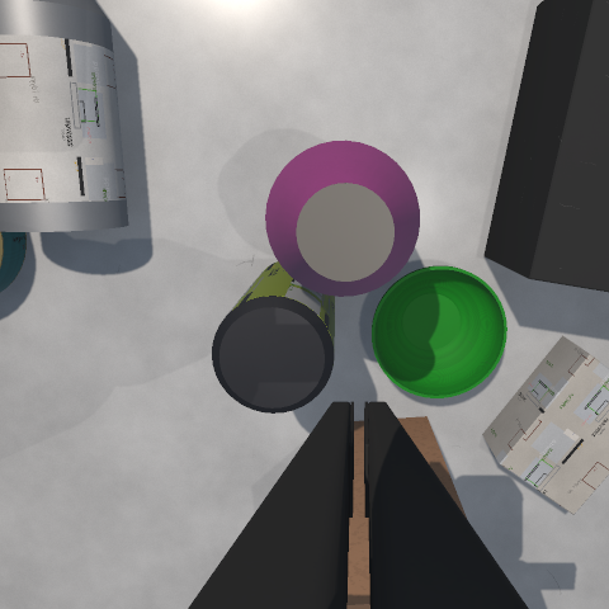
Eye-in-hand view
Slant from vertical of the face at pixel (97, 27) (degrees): 17
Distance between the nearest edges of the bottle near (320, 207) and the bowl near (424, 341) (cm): 2.3
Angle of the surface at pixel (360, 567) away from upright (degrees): 0
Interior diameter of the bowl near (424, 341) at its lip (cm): 7.9
